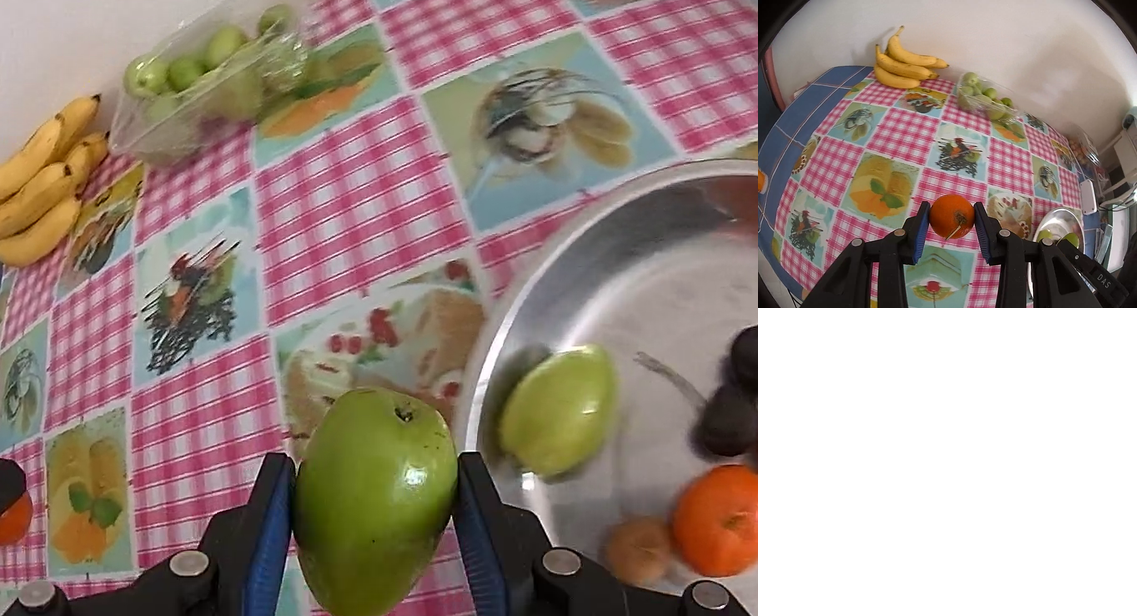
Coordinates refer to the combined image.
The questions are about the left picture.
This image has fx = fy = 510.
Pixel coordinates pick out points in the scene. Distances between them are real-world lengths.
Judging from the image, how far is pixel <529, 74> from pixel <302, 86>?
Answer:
approximately 7.1 inches
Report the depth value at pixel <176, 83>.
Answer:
approximately 16.1 inches
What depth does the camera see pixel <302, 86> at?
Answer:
approximately 14.6 inches
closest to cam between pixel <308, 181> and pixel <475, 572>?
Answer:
pixel <475, 572>
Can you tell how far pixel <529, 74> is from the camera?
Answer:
approximately 10.9 inches
